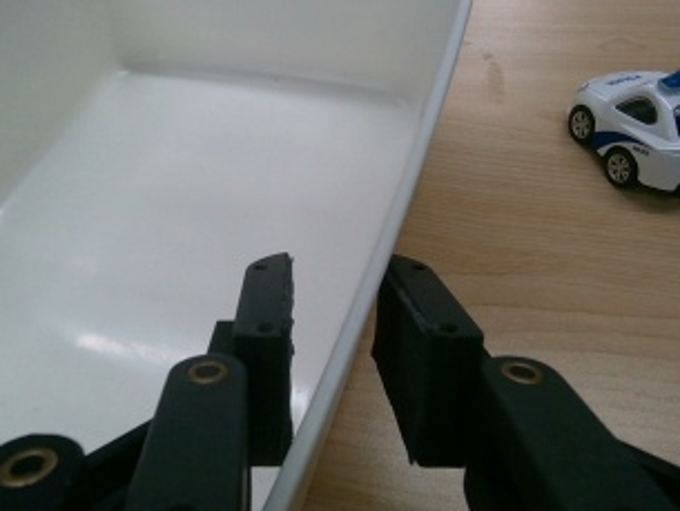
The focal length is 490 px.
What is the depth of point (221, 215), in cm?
21.4
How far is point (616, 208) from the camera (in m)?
0.192
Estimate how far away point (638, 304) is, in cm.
16.9
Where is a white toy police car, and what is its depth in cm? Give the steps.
Position in the image: (663, 126)
Endpoints: (657, 73), (667, 191)
Apparent size = sqrt((667 - 657)^2 + (191 - 73)^2) = 118 px
Actual size ≈ 4.4 cm
Depth = focal length * actual size / apparent size = 490 * 4.4 / 118 = 18.3 cm
